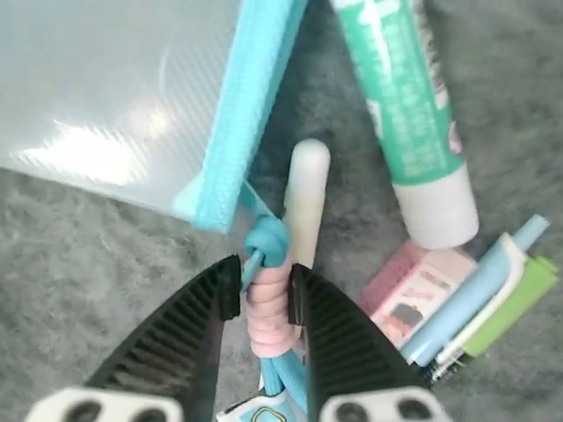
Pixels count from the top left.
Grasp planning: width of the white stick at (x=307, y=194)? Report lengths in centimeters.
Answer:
My estimate is 1.2 cm.
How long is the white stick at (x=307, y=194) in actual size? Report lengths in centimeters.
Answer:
Best guess, 3.7 cm.
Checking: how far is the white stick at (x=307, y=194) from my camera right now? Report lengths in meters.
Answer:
Approximately 0.116 m.
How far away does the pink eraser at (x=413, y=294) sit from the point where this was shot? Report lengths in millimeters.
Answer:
The pink eraser at (x=413, y=294) sits about 123 mm away.
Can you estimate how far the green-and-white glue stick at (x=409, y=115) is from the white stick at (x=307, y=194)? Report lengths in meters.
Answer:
Estimated: 0.035 m.
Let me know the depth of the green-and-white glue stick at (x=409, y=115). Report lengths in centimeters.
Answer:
Around 10.1 cm.
